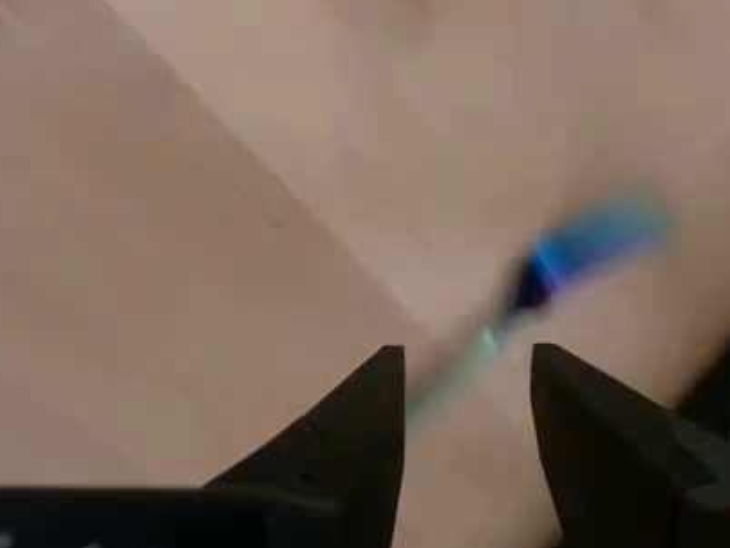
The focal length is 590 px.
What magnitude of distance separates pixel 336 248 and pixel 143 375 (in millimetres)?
76

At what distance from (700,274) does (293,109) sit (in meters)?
0.207

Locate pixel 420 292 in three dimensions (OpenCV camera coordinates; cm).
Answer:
(2.1, 0.7, 22.1)

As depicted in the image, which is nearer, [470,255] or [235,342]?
[235,342]

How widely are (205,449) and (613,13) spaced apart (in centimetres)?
22.2

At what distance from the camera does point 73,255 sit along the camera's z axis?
180 millimetres

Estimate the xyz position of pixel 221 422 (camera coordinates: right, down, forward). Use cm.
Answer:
(-5.0, 5.2, 20.9)

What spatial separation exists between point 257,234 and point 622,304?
0.166m

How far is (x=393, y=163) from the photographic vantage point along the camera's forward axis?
204mm

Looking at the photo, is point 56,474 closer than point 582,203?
Yes

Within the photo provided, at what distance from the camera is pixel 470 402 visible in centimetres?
24.3

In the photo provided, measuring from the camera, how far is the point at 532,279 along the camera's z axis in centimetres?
23.7

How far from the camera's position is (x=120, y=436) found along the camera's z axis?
199mm

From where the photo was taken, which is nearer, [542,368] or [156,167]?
[542,368]

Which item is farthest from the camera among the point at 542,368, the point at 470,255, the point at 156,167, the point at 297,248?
the point at 470,255

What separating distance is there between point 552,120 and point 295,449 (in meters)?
0.191

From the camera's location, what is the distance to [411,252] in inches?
8.50

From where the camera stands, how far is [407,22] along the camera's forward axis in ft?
0.632

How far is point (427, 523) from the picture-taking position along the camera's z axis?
0.252 m

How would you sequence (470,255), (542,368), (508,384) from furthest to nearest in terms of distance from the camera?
1. (508,384)
2. (470,255)
3. (542,368)

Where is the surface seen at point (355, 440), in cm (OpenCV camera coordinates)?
(-0.1, 1.9, 6.8)

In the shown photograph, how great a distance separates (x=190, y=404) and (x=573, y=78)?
184 millimetres

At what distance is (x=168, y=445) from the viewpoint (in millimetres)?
205
